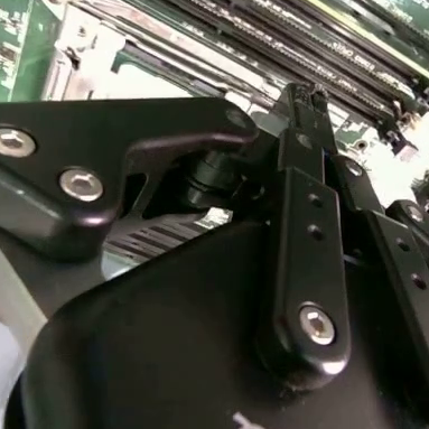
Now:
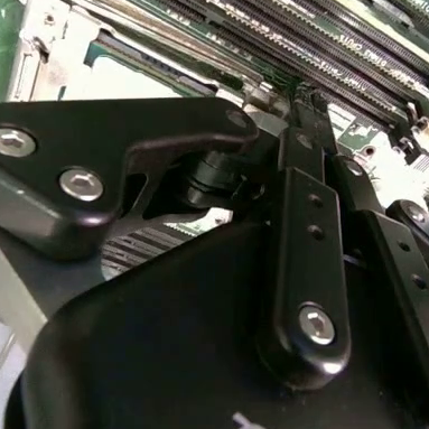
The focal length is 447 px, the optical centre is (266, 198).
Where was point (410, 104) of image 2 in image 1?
[395, 102]
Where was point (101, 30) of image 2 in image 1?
[126, 41]
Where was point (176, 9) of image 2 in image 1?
[191, 22]
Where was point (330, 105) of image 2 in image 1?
[328, 105]
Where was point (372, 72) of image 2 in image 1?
[362, 75]
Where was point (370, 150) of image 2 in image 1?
[362, 145]
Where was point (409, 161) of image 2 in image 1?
[395, 152]
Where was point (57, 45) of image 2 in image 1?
[87, 54]
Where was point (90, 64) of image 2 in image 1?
[115, 71]
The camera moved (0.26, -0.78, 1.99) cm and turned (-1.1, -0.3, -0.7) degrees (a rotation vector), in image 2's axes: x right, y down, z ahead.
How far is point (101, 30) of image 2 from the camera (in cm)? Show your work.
Match in image 1: (126, 41)
Lens distortion: small
With the camera's turn undone = (126, 41) rotated by (1.1, 0.3, 0.7) degrees = (130, 30)
Disparity in x = 130 − 101 = 29 px
Pixels from centre = 130 − 266 = -136 px
Depth = (focal length × move right − pixels from centre × move ahead) ÷ disparity = (447 × 0.26 − (-136) × 1.99) ÷ 29 = (116.22 − (-270.64)) ÷ 29 = 386.86 ÷ 29 = 13.3 cm
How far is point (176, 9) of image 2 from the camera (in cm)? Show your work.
Match in image 1: (191, 22)
Lens distortion: small
With the camera's turn undone = (191, 22) rotated by (1.1, 0.3, 0.7) degrees = (195, 11)
Disparity in x = 195 − 176 = 19 px
Pixels from centre = 195 − 266 = -71 px
Depth = (focal length × move right − pixels from centre × move ahead) ÷ disparity = (447 × 0.26 − (-71) × 1.99) ÷ 19 = (116.22 − (-141.29)) ÷ 19 = 257.51 ÷ 19 = 13.6 cm
